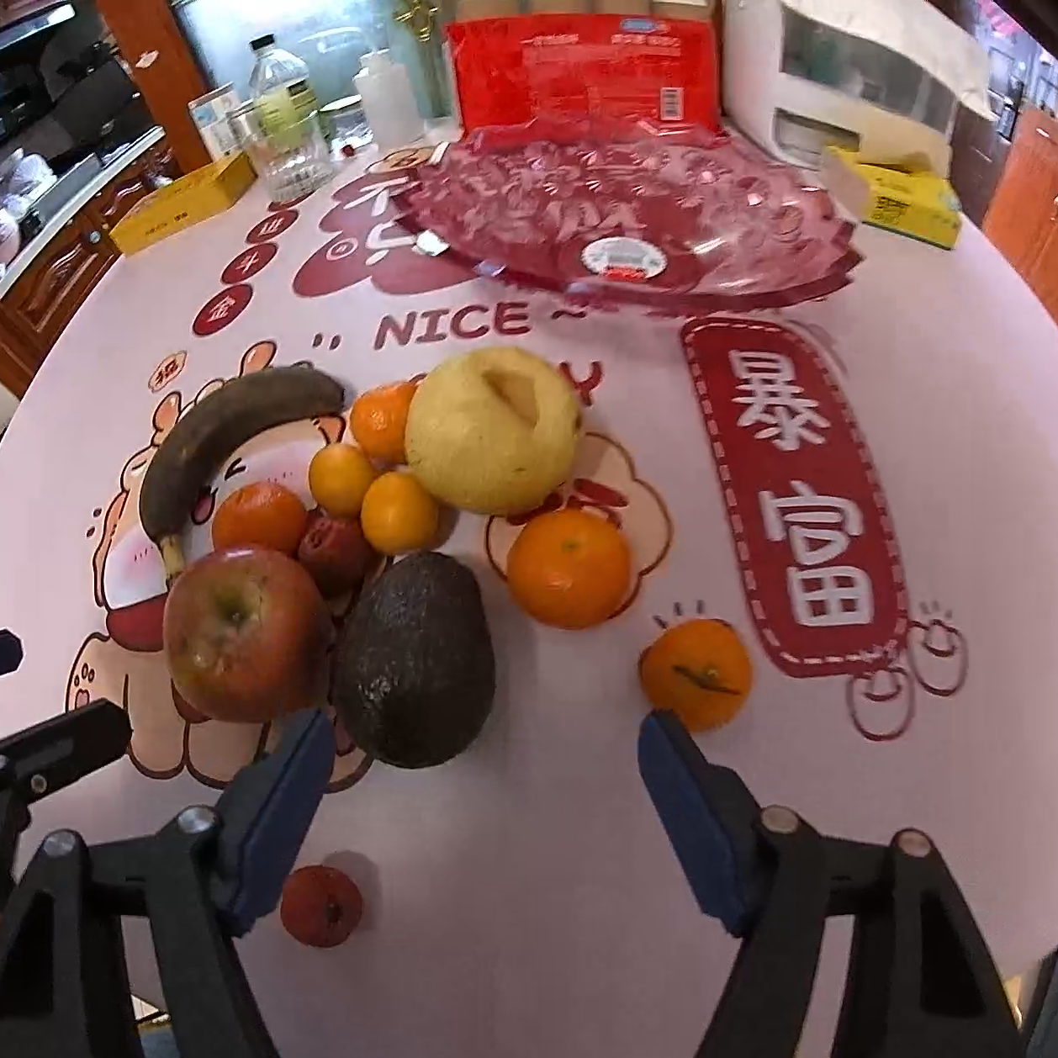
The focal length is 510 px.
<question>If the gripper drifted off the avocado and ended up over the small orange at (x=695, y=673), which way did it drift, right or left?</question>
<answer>Right</answer>
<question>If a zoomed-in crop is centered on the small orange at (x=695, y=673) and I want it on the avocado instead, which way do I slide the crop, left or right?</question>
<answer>Left</answer>
